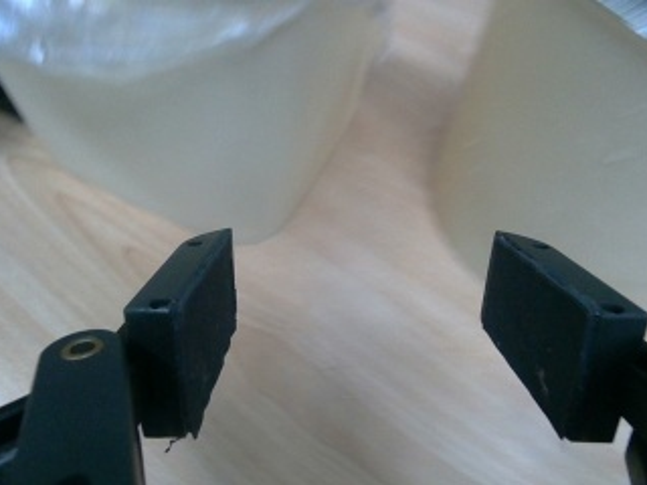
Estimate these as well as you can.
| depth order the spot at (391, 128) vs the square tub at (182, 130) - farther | The spot at (391, 128) |
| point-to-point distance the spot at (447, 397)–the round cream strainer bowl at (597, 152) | 10.8 cm |
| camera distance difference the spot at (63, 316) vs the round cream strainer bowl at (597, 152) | 3.7 cm |
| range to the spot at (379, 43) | 32.2 cm |
